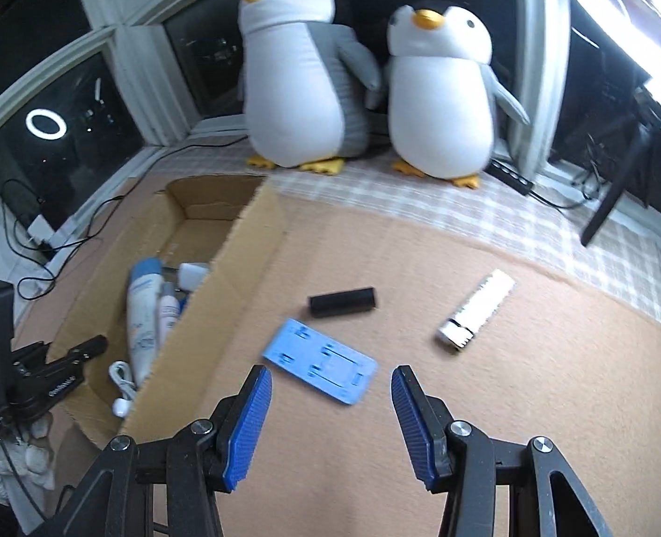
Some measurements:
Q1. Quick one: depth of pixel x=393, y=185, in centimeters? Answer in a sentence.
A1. Pixel x=393, y=185 has a depth from the camera of 31.9 centimeters.

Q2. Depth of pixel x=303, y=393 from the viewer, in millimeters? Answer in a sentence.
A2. From where the picture was taken, pixel x=303, y=393 is about 190 millimeters away.

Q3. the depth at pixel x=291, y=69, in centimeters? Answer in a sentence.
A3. From where the picture was taken, pixel x=291, y=69 is about 26.8 centimeters away.

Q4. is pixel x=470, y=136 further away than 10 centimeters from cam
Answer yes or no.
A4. yes

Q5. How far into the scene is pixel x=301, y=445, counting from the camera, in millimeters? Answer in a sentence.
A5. The z-distance from the camera to pixel x=301, y=445 is 166 millimeters.

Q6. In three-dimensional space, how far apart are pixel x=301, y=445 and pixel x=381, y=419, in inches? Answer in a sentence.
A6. Pixel x=301, y=445 and pixel x=381, y=419 sit about 2.2 inches from each other.

